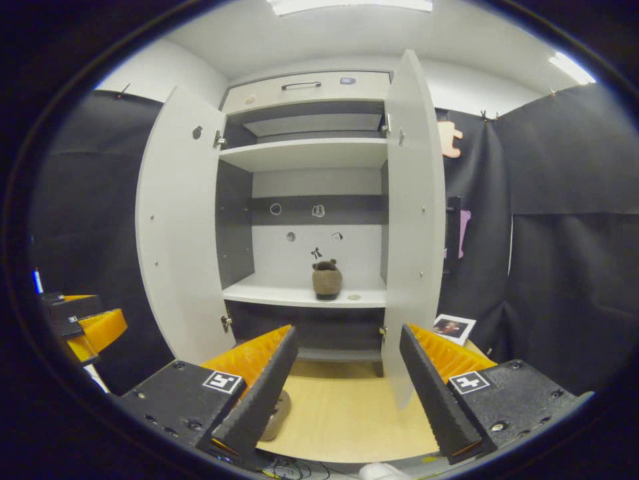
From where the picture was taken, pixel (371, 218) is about 76.0 centimetres away.
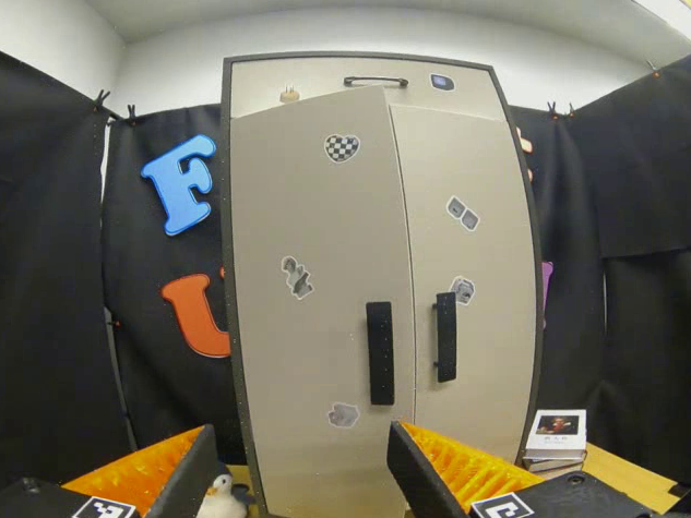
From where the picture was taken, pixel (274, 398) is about 43.8 centimetres away.
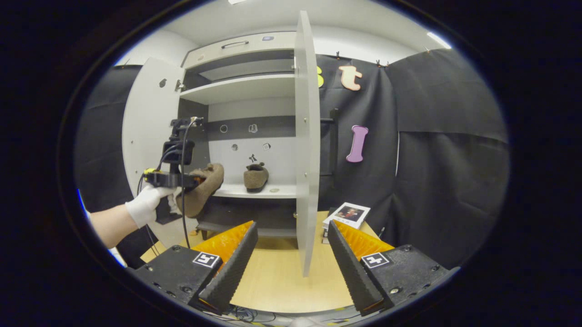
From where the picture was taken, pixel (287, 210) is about 70.8 centimetres away.
